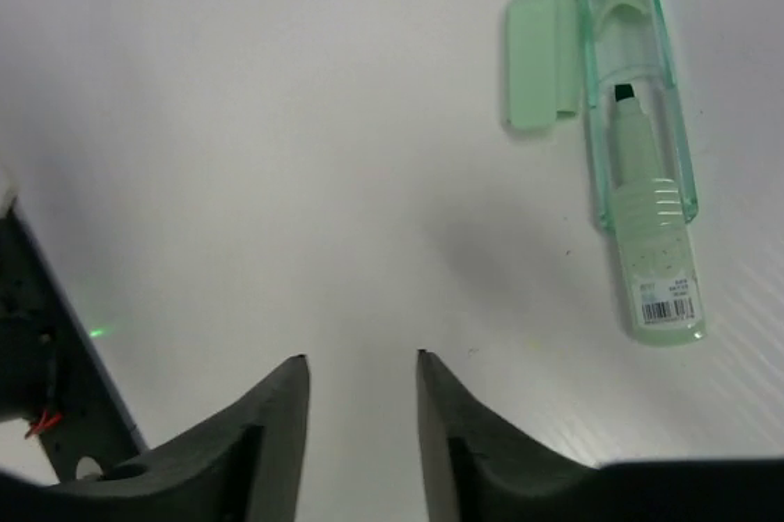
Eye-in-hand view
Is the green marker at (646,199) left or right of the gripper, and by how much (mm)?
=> right 83 mm
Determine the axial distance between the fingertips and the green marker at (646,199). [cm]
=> about 4.2 cm
